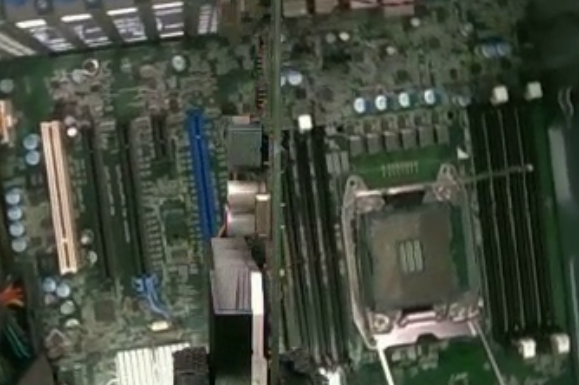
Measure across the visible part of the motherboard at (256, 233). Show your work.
Actual size ≈ 31.7 cm
Edge pixels: (15, 256), (552, 207)
Apparent size = sqrt((552 - 15)^2 + (256 - 207)^2) = 539 px
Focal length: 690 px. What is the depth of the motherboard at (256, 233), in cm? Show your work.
Depth = focal length * actual size / apparent size = 690 * 31.7 / 539 = 40.6 cm
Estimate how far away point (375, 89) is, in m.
0.40
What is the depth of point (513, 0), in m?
0.40
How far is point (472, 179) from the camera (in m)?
0.40
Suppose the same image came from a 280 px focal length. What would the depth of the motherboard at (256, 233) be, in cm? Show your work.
Depth = focal length * actual size / apparent size = 280 * 31.7 / 539 = 16.5 cm
